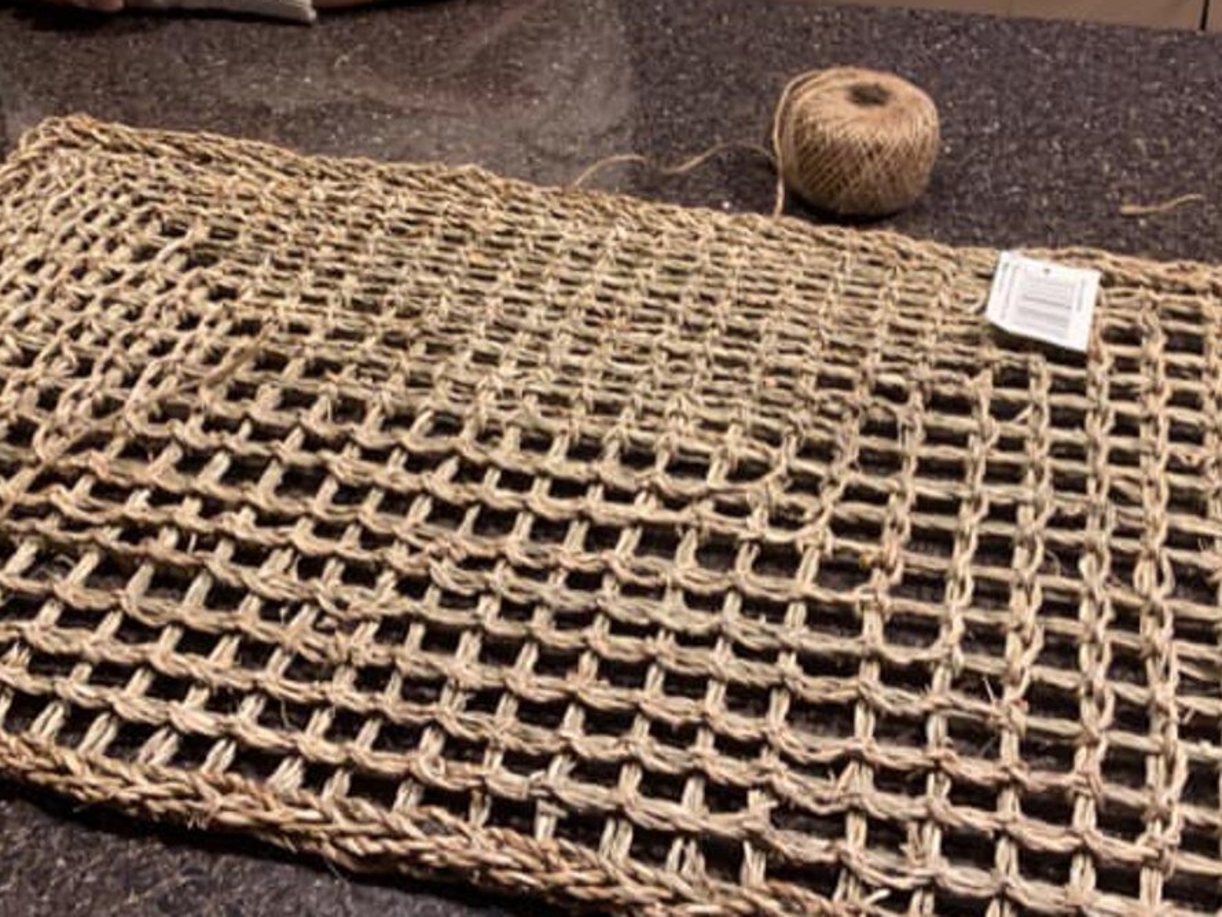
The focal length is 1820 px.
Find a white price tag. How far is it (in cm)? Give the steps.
Pixel: (1043, 301)
Edge pixels: (995, 283), (1090, 316)
Span in the image = √((1090 − 995)² + (316 − 283)²) = 101 px
Real span ≈ 5.0 cm
Depth = focal length × real span ÷ span in the image = 1820 × 5.0 ÷ 101 = 90.1 cm
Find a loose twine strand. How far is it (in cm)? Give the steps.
Pixel: (718, 151)
Edge pixels: (568, 184), (780, 139)
Span in the image = √((780 − 568)² + (184 − 139)²) = 217 px
Real span ≈ 12.5 cm
Depth = focal length × real span ÷ span in the image = 1820 × 12.5 ÷ 217 = 104.8 cm
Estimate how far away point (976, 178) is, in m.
1.047
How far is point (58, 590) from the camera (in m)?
0.787
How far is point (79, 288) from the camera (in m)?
0.915
